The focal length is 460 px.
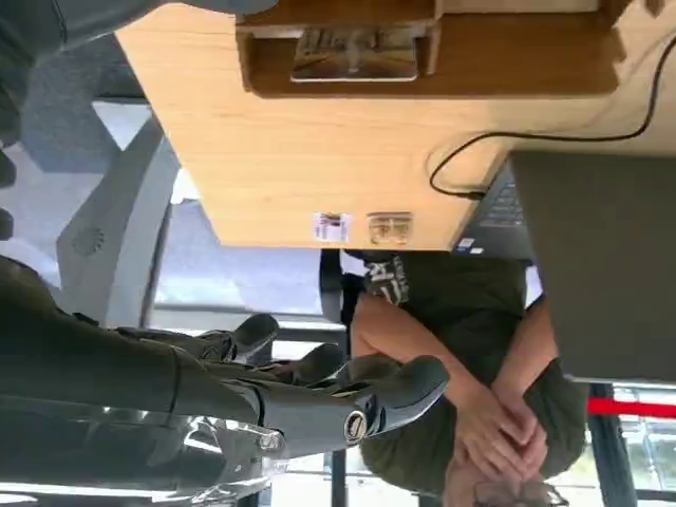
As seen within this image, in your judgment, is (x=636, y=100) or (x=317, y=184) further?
(x=317, y=184)

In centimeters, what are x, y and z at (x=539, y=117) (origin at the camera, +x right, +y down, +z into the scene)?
(19.7, -13.3, 45.4)

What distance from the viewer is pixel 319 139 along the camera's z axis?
0.489 m

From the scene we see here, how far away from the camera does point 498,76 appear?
242 mm

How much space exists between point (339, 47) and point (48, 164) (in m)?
1.986

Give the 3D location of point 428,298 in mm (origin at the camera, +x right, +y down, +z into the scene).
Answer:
(195, 98, 1000)

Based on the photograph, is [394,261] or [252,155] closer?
[252,155]

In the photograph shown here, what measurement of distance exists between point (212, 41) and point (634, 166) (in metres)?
0.437

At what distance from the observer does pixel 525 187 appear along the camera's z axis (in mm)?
466

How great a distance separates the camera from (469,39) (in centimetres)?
25.4

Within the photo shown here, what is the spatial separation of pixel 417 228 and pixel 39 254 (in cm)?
271.1

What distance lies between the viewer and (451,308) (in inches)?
38.21

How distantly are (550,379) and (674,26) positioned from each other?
0.702 meters

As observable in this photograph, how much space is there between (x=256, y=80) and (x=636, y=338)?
0.343 m

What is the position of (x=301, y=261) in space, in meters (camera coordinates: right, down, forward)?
(-0.205, 0.044, 2.544)

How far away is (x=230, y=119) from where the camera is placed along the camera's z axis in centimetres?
46.0

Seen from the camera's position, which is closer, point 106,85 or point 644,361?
point 644,361

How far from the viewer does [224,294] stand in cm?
311.8

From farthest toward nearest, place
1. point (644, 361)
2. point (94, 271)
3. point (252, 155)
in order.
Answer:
point (94, 271)
point (252, 155)
point (644, 361)

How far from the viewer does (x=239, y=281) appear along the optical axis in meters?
2.886

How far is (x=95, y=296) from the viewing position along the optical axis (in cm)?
121.0

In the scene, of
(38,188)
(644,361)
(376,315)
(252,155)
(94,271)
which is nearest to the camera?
(644,361)

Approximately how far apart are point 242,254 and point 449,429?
5.969ft
